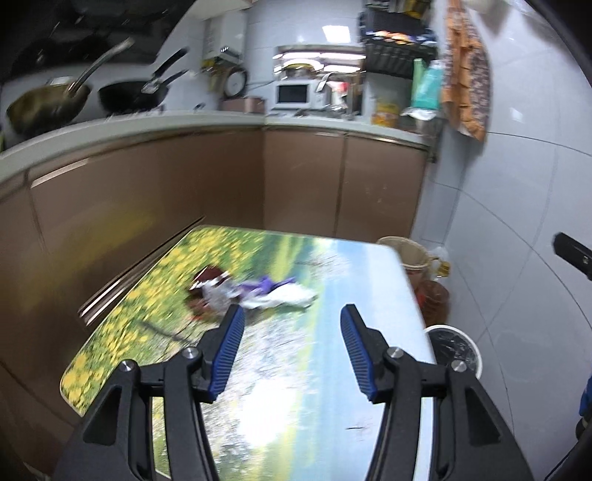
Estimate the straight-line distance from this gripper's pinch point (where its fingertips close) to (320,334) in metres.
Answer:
0.24

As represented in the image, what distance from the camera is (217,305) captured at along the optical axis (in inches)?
13.26

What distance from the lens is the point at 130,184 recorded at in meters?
0.45

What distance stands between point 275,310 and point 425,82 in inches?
43.55

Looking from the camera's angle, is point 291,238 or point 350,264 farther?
point 291,238

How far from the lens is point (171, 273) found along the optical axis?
455 mm

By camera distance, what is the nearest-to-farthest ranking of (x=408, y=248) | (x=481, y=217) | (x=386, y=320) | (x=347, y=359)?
(x=347, y=359)
(x=386, y=320)
(x=481, y=217)
(x=408, y=248)

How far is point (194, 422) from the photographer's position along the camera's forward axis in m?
0.04

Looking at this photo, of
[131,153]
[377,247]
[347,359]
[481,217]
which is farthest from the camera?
[481,217]

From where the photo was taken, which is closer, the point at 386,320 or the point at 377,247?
the point at 386,320

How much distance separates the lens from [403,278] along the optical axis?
1.547 ft

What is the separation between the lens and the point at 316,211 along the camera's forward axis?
1.31m

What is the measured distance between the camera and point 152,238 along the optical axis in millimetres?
565

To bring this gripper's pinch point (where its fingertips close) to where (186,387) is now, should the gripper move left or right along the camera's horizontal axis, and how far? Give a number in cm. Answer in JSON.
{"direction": "left", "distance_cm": 3.4}

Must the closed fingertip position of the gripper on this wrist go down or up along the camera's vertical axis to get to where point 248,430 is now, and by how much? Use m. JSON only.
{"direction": "down", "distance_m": 0.179}

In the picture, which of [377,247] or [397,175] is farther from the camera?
[397,175]

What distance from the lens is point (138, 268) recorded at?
51.2 centimetres

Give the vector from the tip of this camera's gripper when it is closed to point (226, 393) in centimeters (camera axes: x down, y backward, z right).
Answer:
(15.2, -11.2, -8.7)

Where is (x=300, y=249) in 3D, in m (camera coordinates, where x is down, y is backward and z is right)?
(0.002, -0.564, 0.017)

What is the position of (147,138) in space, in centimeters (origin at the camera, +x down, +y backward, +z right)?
(-28.8, -45.1, -38.1)

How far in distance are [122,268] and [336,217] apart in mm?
1104

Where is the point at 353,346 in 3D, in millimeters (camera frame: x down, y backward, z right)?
(45, -95, 27)

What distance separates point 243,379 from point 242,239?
391 millimetres

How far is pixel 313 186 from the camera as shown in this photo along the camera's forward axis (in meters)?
1.24

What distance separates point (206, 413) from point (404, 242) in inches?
43.14

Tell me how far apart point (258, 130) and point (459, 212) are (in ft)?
3.58

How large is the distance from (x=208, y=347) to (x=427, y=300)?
91.1 centimetres
